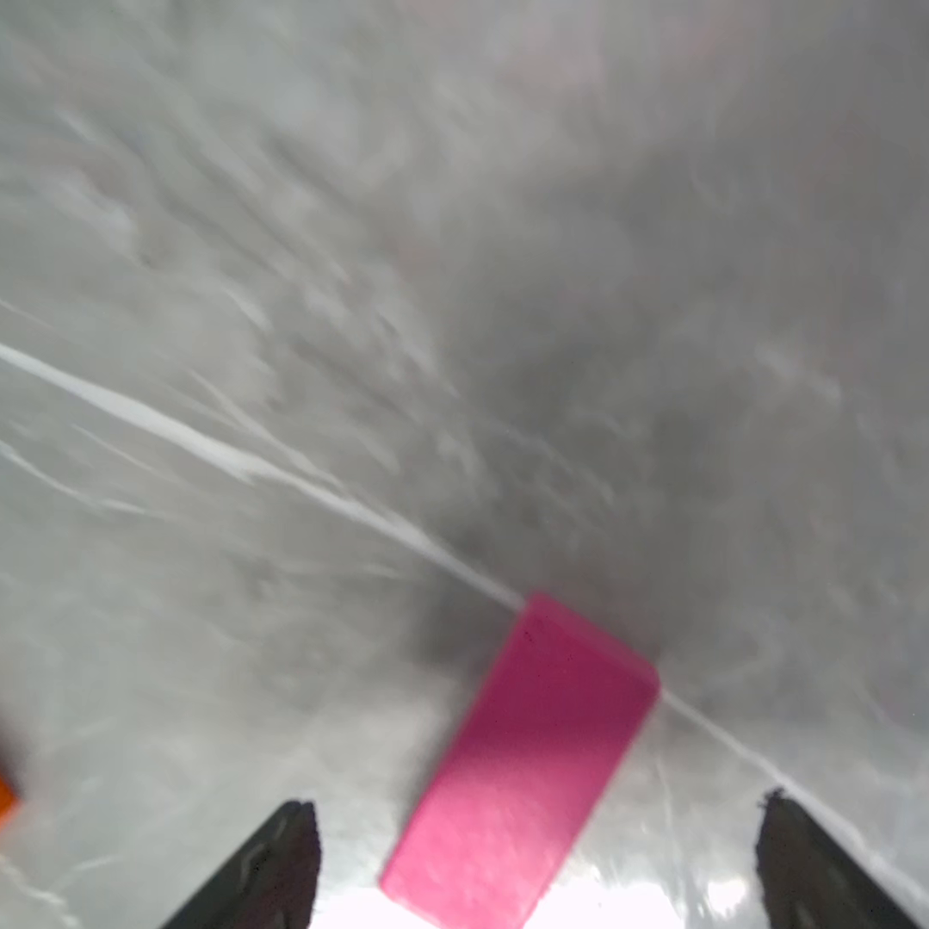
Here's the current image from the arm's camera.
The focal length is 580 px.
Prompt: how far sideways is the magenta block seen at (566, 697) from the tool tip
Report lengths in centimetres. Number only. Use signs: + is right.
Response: 0.9

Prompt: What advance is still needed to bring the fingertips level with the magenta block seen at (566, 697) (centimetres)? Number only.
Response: 1.8

